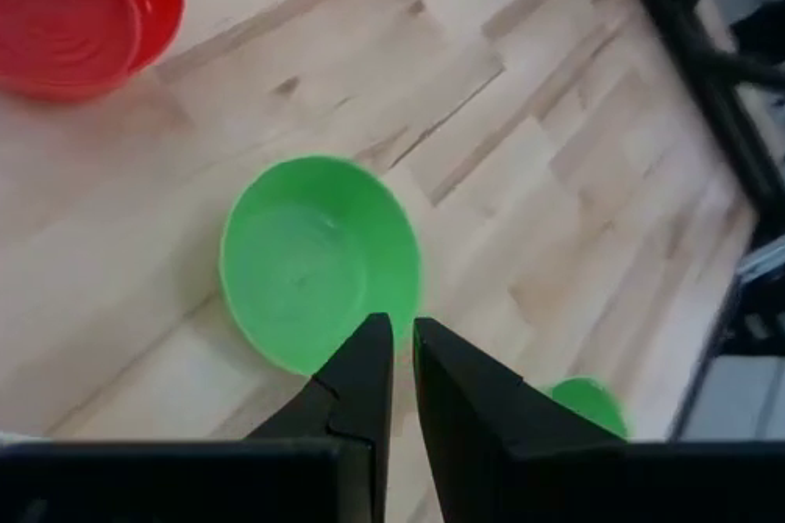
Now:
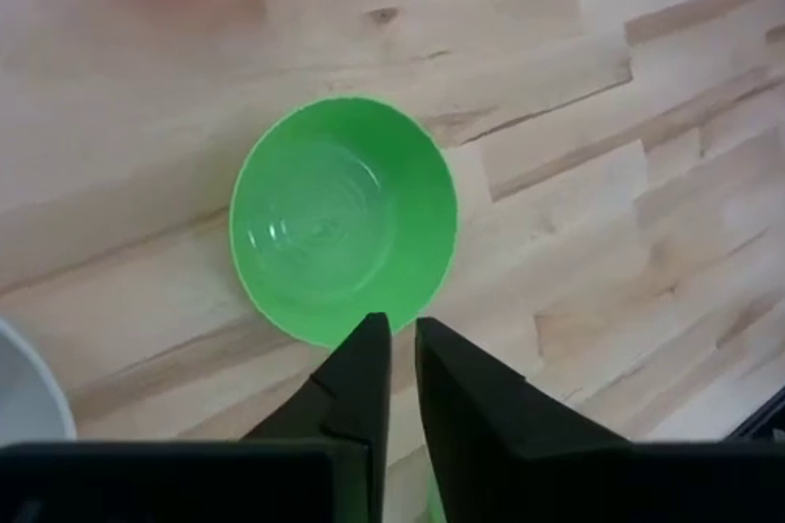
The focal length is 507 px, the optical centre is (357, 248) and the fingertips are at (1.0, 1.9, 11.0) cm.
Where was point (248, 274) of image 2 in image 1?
[260, 341]
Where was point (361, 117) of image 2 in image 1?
[302, 175]
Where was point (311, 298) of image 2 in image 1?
[318, 343]
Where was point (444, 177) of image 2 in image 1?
[387, 199]
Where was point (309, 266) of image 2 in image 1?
[306, 316]
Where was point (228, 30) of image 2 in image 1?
[163, 141]
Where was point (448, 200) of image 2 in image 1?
[398, 217]
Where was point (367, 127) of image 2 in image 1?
[309, 181]
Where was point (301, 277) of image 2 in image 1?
[303, 328]
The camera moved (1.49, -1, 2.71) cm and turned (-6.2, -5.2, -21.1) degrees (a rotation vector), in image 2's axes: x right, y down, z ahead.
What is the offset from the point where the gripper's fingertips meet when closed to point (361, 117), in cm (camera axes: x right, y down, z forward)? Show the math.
Same point in image 1: (302, 175)
Lens distortion: small
Corrected for the turn = (302, 175) rotated by (6.2, 5.2, 21.1) degrees = (387, 113)
Parallax in x = 387 - 361 = 26 px
Pixels from centre = 387 - 357 = 30 px
Depth = (focal length * move right - pixels from centre * move ahead) / parallax = (507 * 1.49 - 30 * 2.71) / 26 = (755.43 - 81.3) / 26 = 674.13 / 26 = 25.9 cm
Right of the camera = (x - centre x) * depth / focal length = (361 - 357) * 25.9 / 507 = 0.2 cm
Down from the camera = (y - centre y) * depth / focal length = (117 - 248) * 25.9 / 507 = -6.7 cm
From the fingertips = (right, down, depth) - fingertips = (0.2, -6.7, 25.9) - (1.0, 1.9, 11.0) = (-0.8, -8.6, 14.9) cm
Is that point where the fingertips would close? no
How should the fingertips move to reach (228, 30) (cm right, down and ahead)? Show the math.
Same point in image 1: (163, 141)
Lens distortion: small
Corrected for the turn = (163, 141) rotated by (6.2, 5.2, 21.1) degrees = (269, 31)
Parallax in x = 269 - 228 = 41 px
Pixels from centre = 269 - 357 = -88 px
Depth = (focal length * move right - pixels from centre * move ahead) / parallax = (507 * 1.49 - (-88) * 2.71) / 41 = (755.43 - (-238.48)) / 41 = 993.91 / 41 = 24.2 cm
Right of the camera = (x - centre x) * depth / focal length = (228 - 357) * 24.2 / 507 = -6.2 cm
Down from the camera = (y - centre y) * depth / focal length = (30 - 248) * 24.2 / 507 = -10.4 cm
From the fingertips = (right, down, depth) - fingertips = (-6.2, -10.4, 24.2) - (1.0, 1.9, 11.0) = (-7.2, -12.3, 13.2) cm
Is that point where the fingertips would close? no
